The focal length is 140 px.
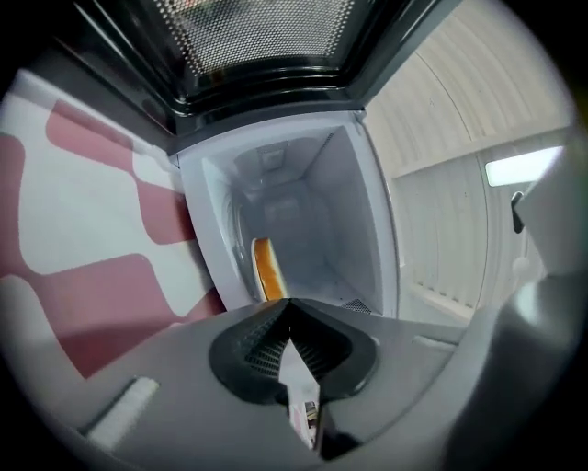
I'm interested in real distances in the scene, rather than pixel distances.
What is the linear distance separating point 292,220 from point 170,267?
0.329m

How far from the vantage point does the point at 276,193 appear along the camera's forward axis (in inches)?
15.24

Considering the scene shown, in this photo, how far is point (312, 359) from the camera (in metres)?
0.078

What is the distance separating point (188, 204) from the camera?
0.133m

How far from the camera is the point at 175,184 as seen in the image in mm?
135

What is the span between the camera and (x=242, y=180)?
0.862 feet

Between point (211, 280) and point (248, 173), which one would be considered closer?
point (211, 280)

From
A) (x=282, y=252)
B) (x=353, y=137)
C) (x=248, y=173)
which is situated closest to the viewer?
(x=353, y=137)

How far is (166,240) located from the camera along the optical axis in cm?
10.7

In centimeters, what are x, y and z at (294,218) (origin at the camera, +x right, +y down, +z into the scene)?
(0.3, -4.1, 40.4)

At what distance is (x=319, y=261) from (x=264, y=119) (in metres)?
0.386

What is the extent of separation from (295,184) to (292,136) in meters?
0.242

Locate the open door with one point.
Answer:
[267,47]

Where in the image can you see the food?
[267, 269]

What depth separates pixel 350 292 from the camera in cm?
24.8

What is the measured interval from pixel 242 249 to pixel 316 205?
263 millimetres

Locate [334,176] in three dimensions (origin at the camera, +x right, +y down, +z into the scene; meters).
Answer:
(0.069, -0.094, 0.217)

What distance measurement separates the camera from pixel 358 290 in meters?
0.238

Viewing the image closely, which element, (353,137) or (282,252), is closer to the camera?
(353,137)
